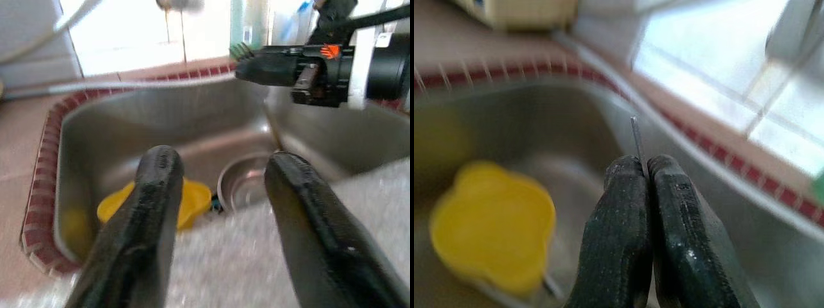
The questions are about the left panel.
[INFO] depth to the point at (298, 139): 49.9 cm
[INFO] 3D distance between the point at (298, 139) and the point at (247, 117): 10.8 cm
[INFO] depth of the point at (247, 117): 52.3 cm
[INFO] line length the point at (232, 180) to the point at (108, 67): 29.3 cm
